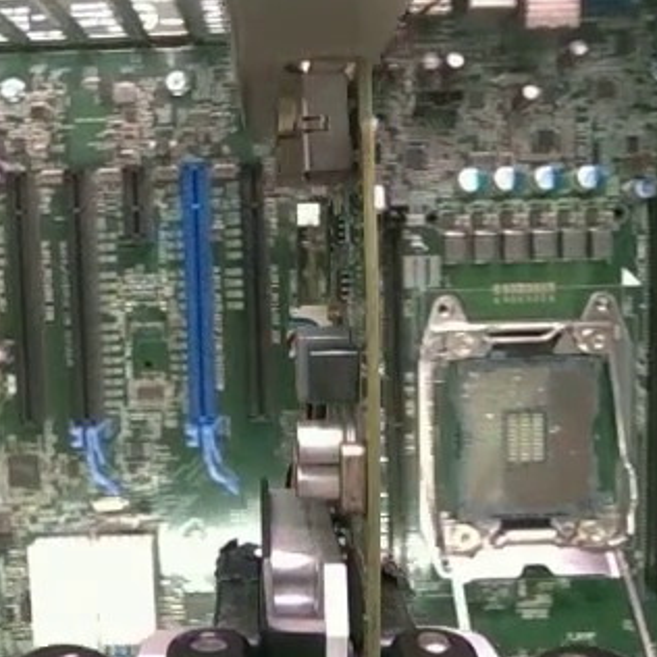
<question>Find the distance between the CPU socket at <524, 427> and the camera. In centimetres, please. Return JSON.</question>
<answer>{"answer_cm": 29.3}</answer>
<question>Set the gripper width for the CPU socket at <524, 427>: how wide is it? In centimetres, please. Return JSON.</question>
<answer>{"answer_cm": 7.5}</answer>
